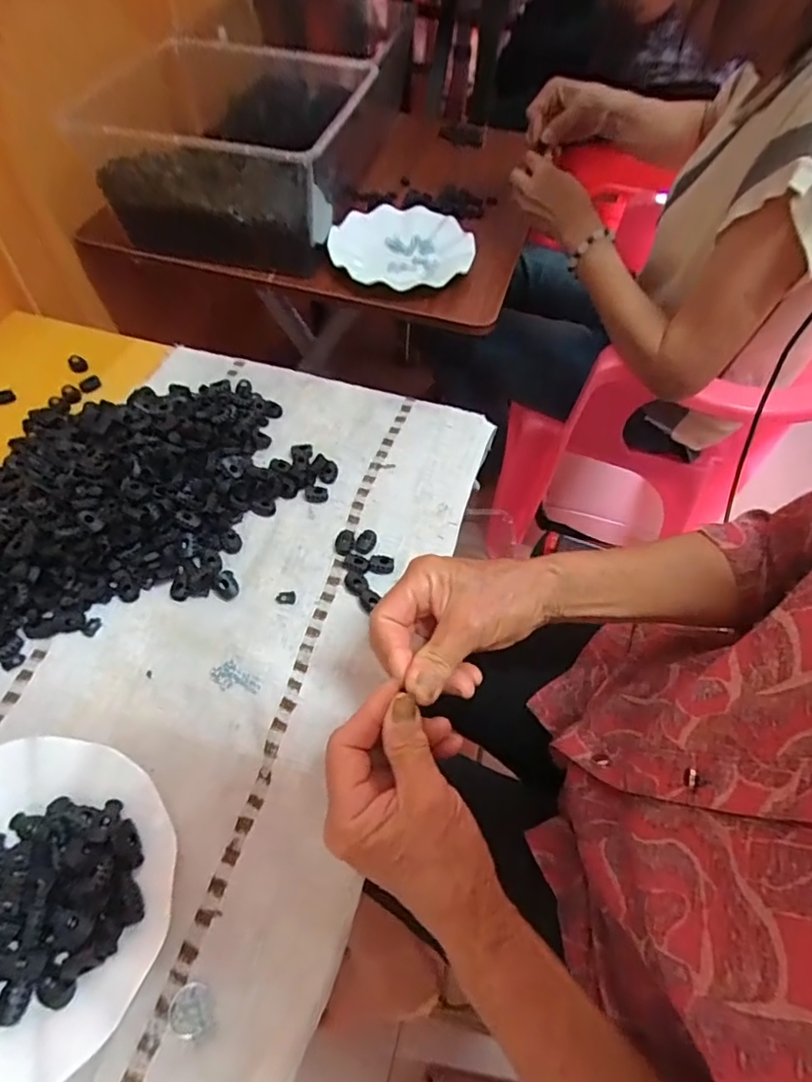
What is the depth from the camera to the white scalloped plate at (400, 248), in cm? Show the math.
Opposite edges: (326, 245), (475, 252)
Real span across the line of sight ≈ 19.3 cm
Span in the image = √((475 − 326)² + (252 − 245)²) = 149 px
Focal length ≈ 550 px
Depth = focal length × real span ÷ span in the image = 550 × 19.3 ÷ 149 = 71.2 cm
